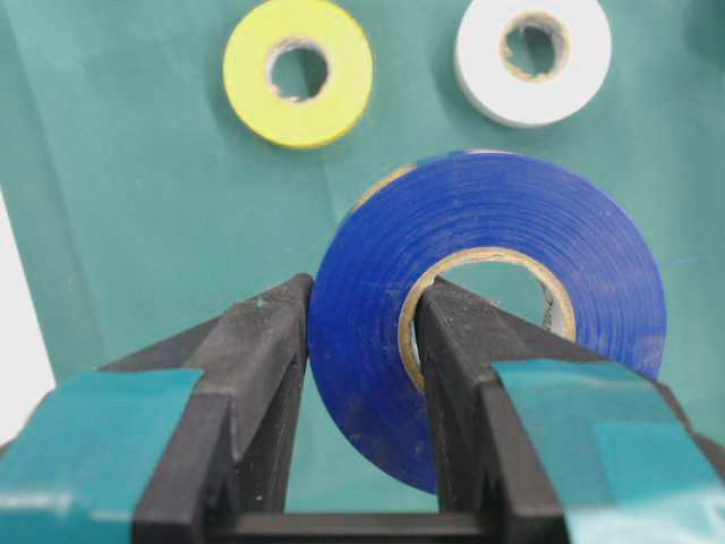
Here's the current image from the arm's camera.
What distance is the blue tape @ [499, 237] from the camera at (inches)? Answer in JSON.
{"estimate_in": 5.7}
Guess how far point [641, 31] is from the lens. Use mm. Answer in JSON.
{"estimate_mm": 380}
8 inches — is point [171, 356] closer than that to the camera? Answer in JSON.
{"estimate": true}
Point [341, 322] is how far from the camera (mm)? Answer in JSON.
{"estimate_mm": 149}
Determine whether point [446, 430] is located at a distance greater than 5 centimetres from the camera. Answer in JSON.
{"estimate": true}
